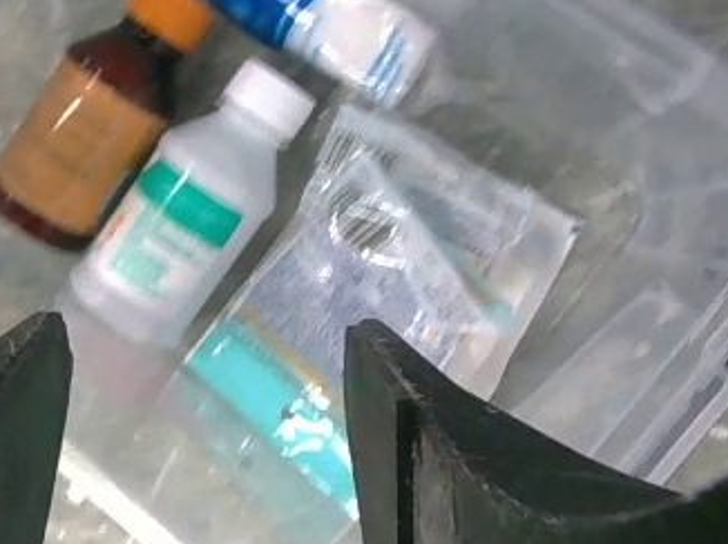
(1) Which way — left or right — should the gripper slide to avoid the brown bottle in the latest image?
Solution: right
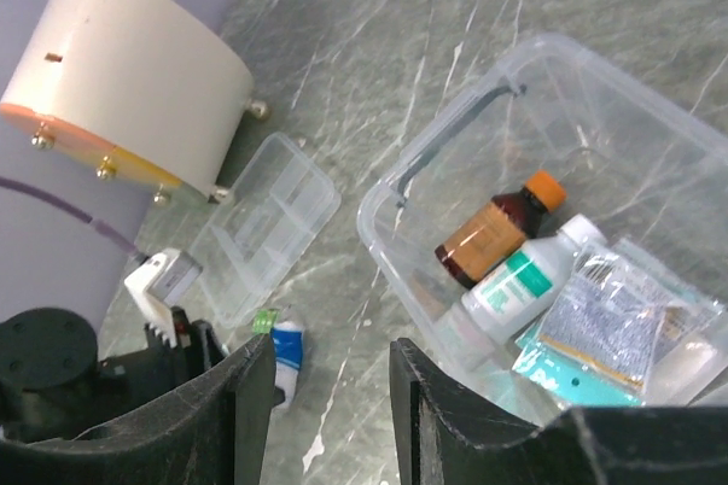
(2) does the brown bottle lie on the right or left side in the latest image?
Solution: right
